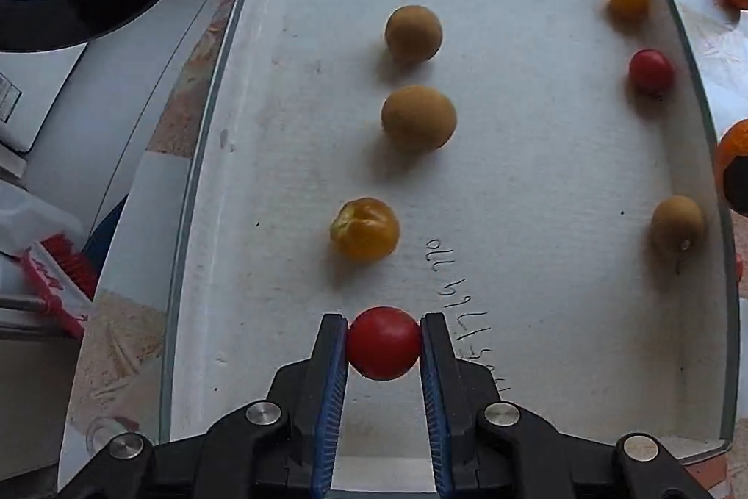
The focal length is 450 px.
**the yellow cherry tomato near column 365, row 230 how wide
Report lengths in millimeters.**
22 mm wide.

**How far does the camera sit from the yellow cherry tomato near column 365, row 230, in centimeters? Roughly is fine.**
I'd estimate 15 cm.

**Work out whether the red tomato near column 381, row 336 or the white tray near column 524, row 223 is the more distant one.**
It would be the white tray.

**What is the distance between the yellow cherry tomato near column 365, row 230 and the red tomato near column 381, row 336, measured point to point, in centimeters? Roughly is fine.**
They're about 4 cm apart.

